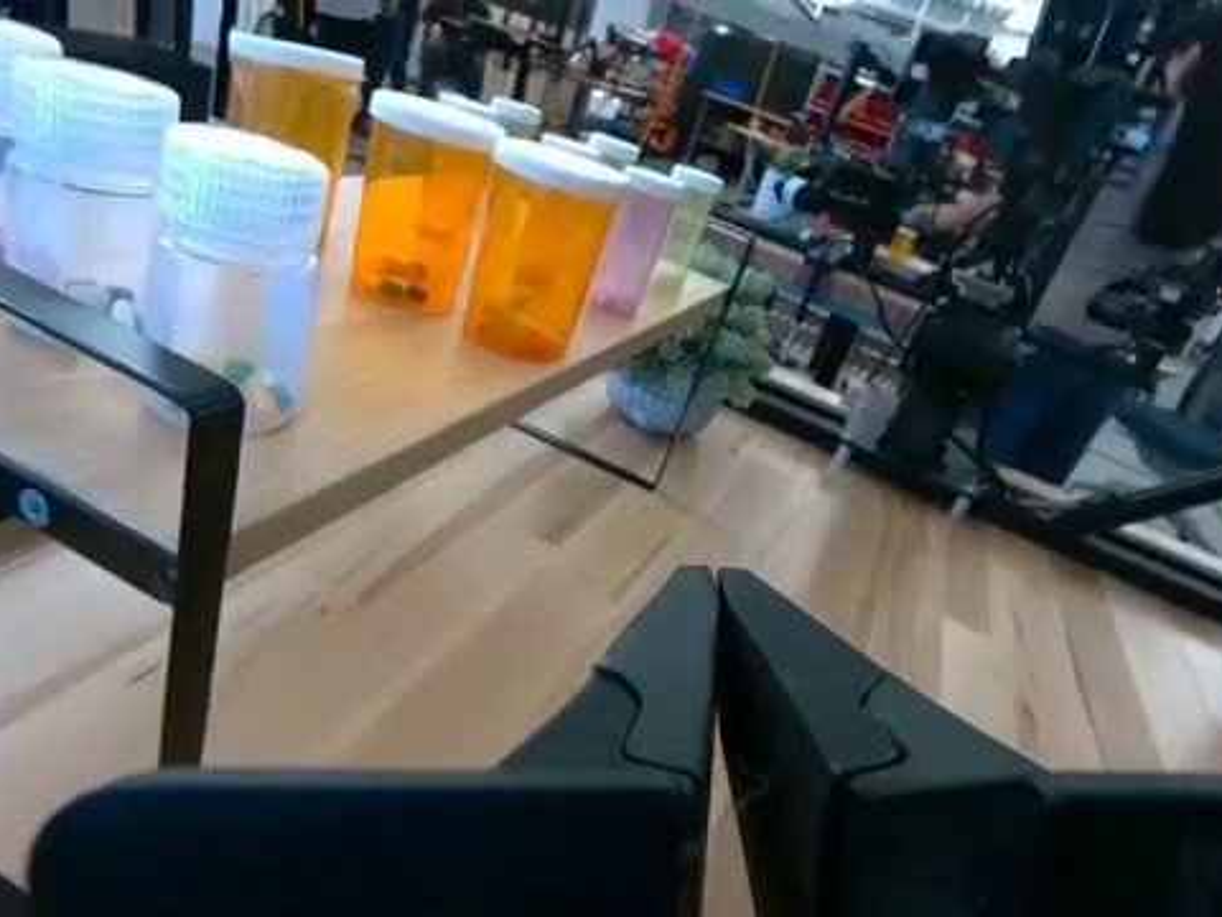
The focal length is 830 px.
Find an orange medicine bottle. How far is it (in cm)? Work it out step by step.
Location: (553, 194)
Opposite edges: (497, 349), (565, 154)
Size in the image = √((565 − 497)² + (349 − 154)²) = 207 px
Real size ≈ 6.8 cm
Depth = focal length × real size / size in the image = 830 × 6.8 / 207 = 27.3 cm
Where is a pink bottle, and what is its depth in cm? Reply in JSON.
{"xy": [650, 202], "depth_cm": 35.3}
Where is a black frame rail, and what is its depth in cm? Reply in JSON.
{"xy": [179, 574], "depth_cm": 15.1}
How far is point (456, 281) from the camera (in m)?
0.302
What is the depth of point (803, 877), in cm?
6.8
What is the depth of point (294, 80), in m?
0.282
